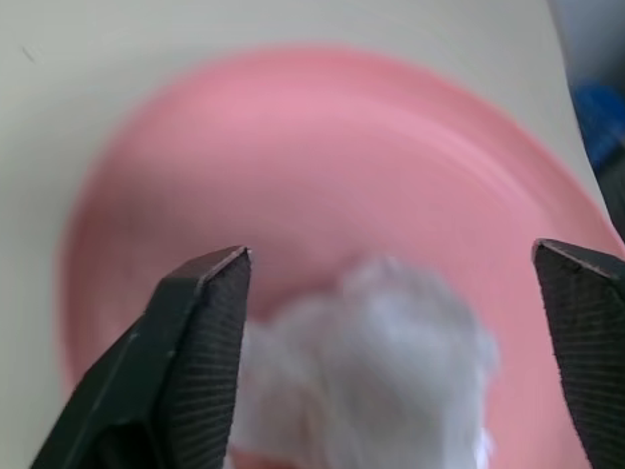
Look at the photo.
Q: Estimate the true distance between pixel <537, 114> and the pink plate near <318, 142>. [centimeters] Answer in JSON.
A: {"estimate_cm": 15.0}
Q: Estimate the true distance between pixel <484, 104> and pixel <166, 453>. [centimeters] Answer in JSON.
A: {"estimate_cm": 22.1}
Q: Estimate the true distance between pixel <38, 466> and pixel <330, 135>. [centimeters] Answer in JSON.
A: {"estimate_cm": 16.9}
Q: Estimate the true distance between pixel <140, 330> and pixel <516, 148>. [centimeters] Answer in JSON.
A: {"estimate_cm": 20.3}
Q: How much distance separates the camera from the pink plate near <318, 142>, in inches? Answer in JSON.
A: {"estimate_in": 8.1}
